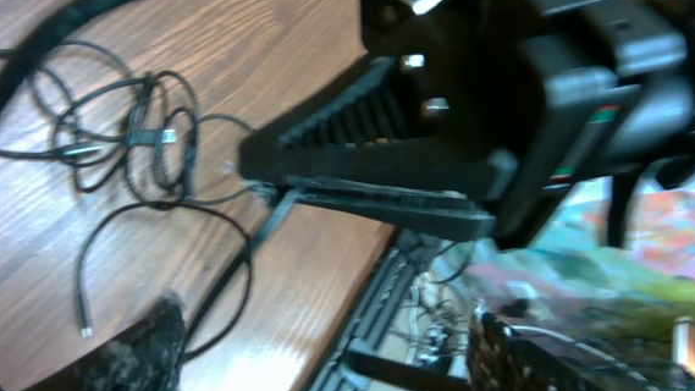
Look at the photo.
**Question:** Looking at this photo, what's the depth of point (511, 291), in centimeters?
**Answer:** approx. 167.0 centimeters

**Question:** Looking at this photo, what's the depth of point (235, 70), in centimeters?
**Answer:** approx. 45.1 centimeters

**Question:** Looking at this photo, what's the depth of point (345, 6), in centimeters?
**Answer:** approx. 57.2 centimeters

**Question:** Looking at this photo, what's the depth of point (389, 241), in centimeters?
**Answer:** approx. 54.9 centimeters

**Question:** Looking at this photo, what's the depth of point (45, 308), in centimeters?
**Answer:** approx. 31.3 centimeters

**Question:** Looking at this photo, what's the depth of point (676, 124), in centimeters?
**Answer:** approx. 11.5 centimeters

